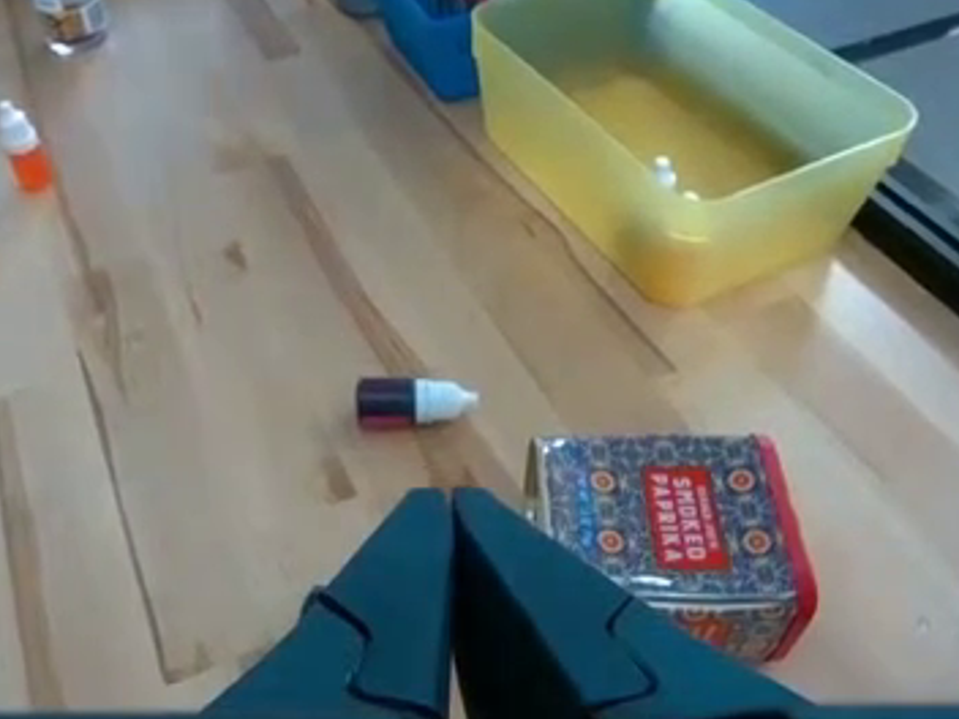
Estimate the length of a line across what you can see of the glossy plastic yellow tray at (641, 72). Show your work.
Actual span ≈ 20.7 cm
Opposite edges: (474, 15), (838, 234)
Span in the image = √((838 − 474)² + (234 − 15)²) = 425 px
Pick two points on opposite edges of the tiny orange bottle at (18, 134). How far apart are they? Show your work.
Actual span ≈ 4.6 cm
Opposite edges: (6, 103), (40, 189)
Span in the image = √((40 − 6)² + (189 − 103)²) = 92 px
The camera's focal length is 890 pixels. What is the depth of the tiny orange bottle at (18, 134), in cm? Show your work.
Depth = focal length × actual span ÷ span in the image = 890 × 4.6 ÷ 92 = 44.5 cm
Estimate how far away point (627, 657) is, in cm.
6.6
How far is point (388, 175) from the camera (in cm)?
46.9
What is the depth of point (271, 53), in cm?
55.5
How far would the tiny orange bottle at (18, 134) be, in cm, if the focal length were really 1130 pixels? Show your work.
Depth = focal length × actual span ÷ span in the image = 1130 × 4.6 ÷ 92 = 56.5 cm
